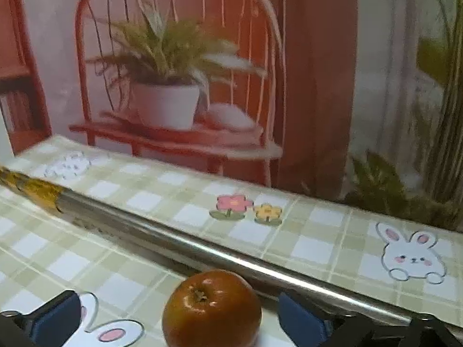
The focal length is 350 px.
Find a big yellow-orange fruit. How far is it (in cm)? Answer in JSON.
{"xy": [213, 314], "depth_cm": 21.6}
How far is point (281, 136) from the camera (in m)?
0.59
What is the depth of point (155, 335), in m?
0.27
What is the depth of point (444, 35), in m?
0.35
